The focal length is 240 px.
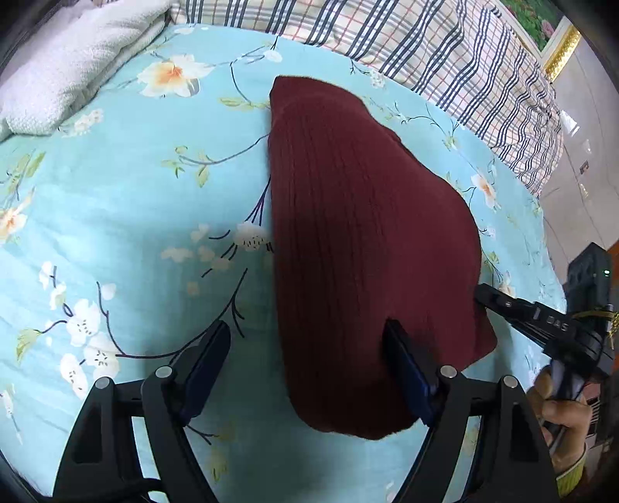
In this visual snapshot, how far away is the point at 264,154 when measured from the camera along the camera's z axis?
18.9 centimetres

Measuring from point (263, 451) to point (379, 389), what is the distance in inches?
2.77

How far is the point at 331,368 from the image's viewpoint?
0.09 metres

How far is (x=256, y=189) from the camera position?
17.2 centimetres

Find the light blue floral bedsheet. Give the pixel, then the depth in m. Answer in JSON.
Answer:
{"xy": [135, 232], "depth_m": 0.123}

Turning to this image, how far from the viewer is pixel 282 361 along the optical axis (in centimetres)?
12.6

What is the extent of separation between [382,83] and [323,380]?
1.525ft

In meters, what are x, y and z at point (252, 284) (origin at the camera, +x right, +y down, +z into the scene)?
(-0.032, 0.015, 0.142)

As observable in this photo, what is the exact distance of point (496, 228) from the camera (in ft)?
1.08

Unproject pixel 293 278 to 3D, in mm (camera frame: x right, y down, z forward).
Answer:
(-5, 9, 114)

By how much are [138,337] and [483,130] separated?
29.16 inches

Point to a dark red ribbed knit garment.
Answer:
(368, 232)

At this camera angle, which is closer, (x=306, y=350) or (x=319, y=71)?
(x=306, y=350)

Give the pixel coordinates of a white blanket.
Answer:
(70, 66)

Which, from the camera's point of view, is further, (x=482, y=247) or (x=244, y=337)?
(x=482, y=247)

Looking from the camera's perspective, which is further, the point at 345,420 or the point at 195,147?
the point at 195,147

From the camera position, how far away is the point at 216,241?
0.14 metres

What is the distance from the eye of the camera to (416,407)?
6.8cm

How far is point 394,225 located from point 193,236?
118 millimetres

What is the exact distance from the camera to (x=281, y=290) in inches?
4.73

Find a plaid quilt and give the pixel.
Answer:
(426, 50)
